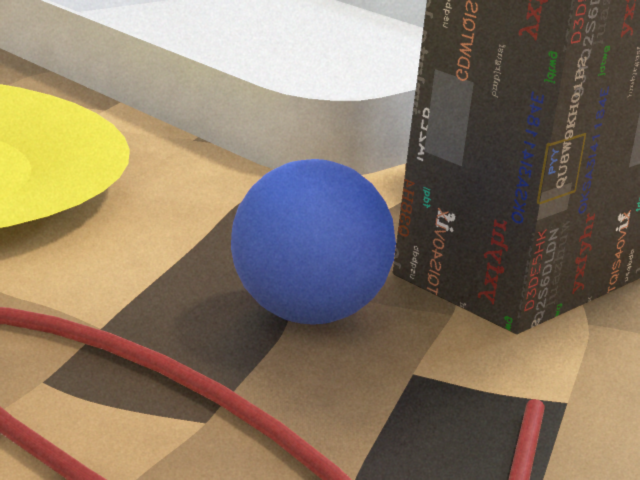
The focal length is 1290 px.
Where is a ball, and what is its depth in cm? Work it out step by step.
Location: (313, 241)
Edge pixels: (231, 241), (395, 241)
Size in the image = 395 - 231 = 164 px
True size ≈ 5.5 cm
Depth = focal length · true size / size in the image = 1290 · 5.5 / 164 = 43.3 cm
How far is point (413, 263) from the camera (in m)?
0.482
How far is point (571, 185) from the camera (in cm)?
44.5
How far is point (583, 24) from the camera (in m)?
0.415
